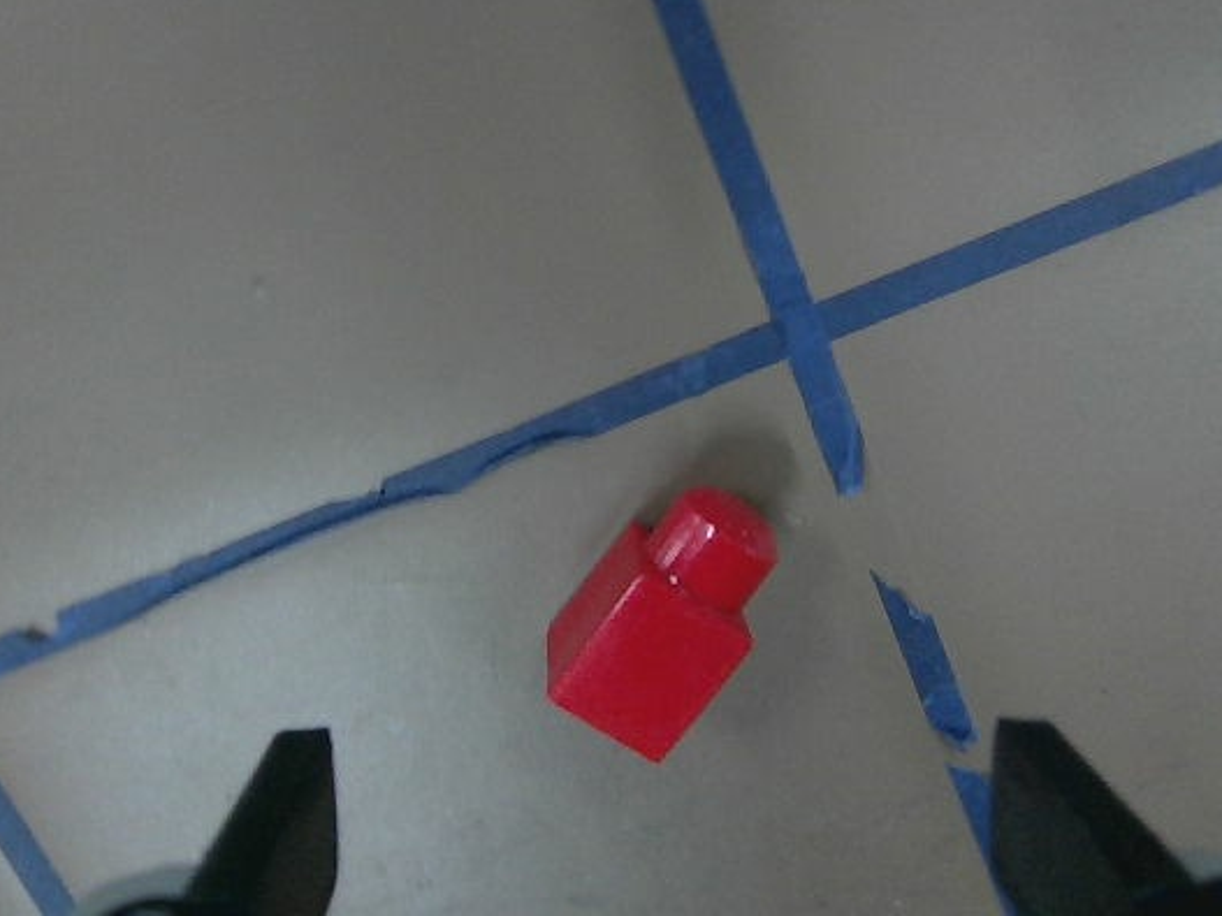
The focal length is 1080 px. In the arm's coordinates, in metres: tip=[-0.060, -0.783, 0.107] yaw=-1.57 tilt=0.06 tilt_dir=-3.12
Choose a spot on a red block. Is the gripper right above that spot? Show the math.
Red block: pixel (648, 638)
Going straight down, the gripper lands at: (630, 557)
Error right in the picture ≈ 0.003 m
Error up in the picture ≈ -0.015 m
Picture right, in the arm's axes = (cos(yaw), sin(yaw)) = (cos(-1.57), sin(-1.57)) = (0.001, -1.000)
Picture up, in the arm's axes = (-sin(yaw), cos(yaw)) = (1.000, 0.001)
Move = error right × picture right + error up × picture up = 0.003 × (0.001, -1.000) + (-0.015) × (1.000, 0.001) = (-0.015, -0.003) m
Goal = tip + move = (-0.060, -0.783) + (-0.015, -0.003) = (-0.075, -0.786) m
Distance to move = √((-0.015)² + (-0.003)²) = 0.015 m
Lined up (within 0.02 m)? 0.015 < 0.02, so yes
